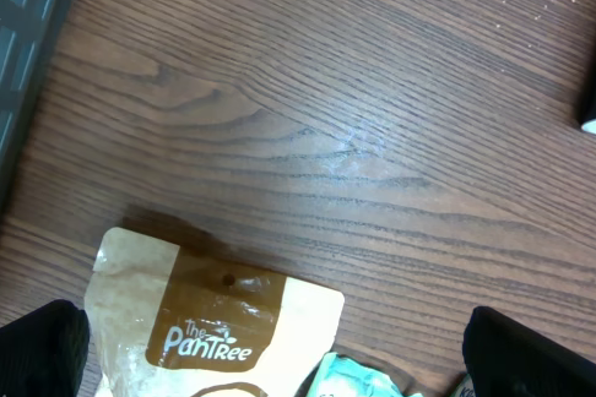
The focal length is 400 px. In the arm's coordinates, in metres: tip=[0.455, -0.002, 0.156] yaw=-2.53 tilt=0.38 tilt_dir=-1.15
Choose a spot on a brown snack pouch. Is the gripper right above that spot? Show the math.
Brown snack pouch: at (213, 328)
Where the gripper would land: (249, 216)
Error right in the image ≈ -0.020 m
Error up in the image ≈ -0.060 m
Image right, in the arm's axes = (cos(yaw), sin(yaw)) = (cos(-2.53), sin(-2.53)) = (-0.819, -0.574)
Image up, in the arm's axes = (-sin(yaw), cos(yaw)) = (0.574, -0.819)
Move = error right × image right + error up × image up = -0.020 × (-0.819, -0.574) + (-0.060) × (0.574, -0.819) = (-0.018, 0.061) m
Target = tip + move = (0.455, -0.002) + (-0.018, 0.061) = (0.437, 0.059) m
Length of the move = √((-0.018)² + 0.061²) = 0.064 m
Lined up (within 0.02 m)? 0.064 ≥ 0.02, so no
